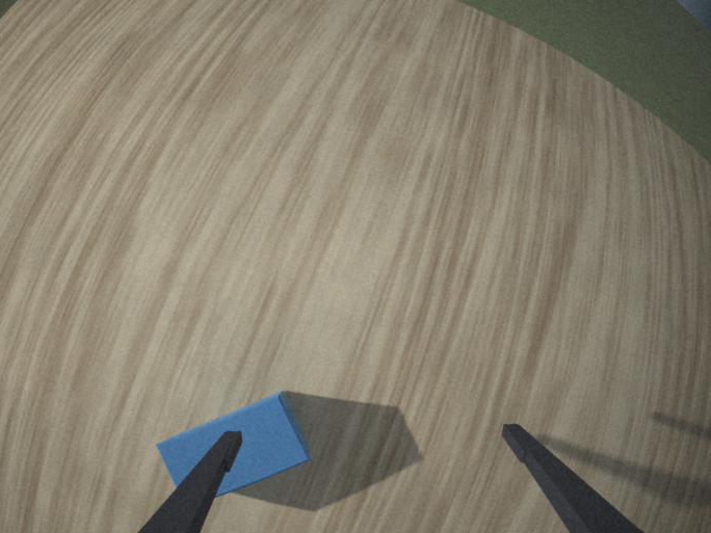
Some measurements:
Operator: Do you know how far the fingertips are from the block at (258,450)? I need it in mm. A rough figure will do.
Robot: 82 mm.
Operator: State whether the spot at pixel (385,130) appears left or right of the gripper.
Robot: Right.
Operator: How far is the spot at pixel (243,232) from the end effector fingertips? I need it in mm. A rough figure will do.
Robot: 170 mm.
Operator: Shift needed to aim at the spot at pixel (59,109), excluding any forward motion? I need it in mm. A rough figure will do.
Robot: Left: 262 mm; up: 179 mm.
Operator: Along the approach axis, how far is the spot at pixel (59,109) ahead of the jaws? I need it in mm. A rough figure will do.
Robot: 165 mm.
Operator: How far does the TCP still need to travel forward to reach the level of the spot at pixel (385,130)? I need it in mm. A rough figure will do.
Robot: 182 mm.
